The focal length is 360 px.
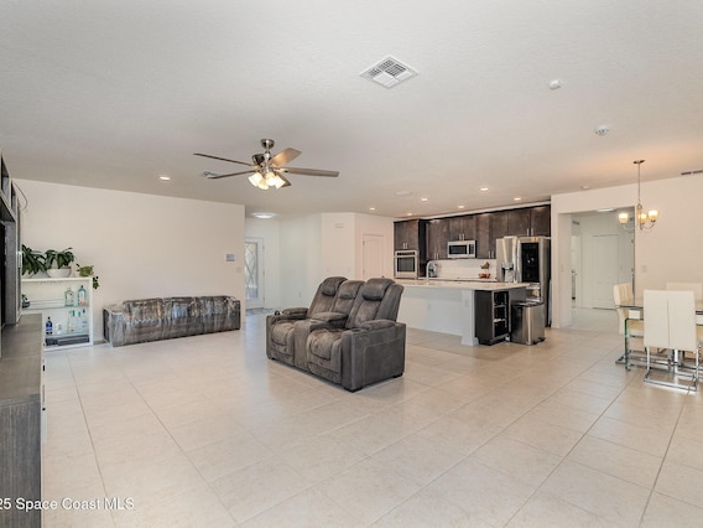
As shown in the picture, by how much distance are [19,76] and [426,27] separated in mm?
2704

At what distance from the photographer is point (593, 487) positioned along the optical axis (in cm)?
204

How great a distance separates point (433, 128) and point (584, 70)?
1.28 m

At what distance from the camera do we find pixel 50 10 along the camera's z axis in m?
1.88

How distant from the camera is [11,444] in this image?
51.0 inches

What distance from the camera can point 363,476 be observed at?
7.20 ft

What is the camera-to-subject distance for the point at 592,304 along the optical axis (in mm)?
9530

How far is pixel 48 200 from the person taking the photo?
18.9ft

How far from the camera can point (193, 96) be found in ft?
9.18

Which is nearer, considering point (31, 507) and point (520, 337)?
point (31, 507)

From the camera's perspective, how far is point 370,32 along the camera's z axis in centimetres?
201

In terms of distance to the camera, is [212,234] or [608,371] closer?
[608,371]

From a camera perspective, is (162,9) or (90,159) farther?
(90,159)

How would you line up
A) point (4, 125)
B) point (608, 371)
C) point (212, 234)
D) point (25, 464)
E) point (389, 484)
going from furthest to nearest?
1. point (212, 234)
2. point (608, 371)
3. point (4, 125)
4. point (389, 484)
5. point (25, 464)

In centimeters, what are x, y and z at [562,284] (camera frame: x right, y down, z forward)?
(405, 39, 685)

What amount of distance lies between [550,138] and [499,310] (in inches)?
115

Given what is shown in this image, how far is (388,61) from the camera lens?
2268 millimetres

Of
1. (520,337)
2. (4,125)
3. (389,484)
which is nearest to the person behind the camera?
(389,484)

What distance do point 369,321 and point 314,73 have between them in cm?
252

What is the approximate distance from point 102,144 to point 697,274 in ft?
26.1

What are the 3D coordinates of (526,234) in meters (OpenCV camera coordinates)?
(3.62, -0.60, 7.39)

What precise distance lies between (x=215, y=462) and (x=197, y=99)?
262cm

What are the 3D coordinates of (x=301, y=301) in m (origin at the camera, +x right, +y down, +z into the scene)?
(-1.30, 0.99, 9.57)
